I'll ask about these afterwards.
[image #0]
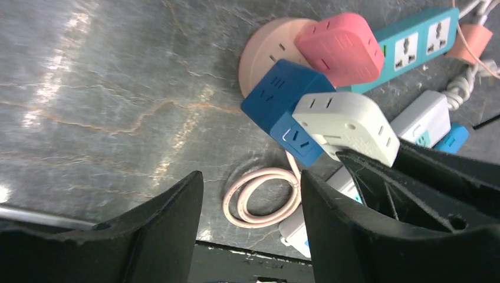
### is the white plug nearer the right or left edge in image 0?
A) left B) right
B) right

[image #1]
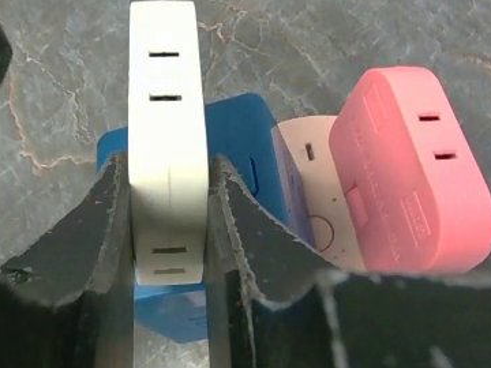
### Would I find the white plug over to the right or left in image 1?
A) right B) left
B) left

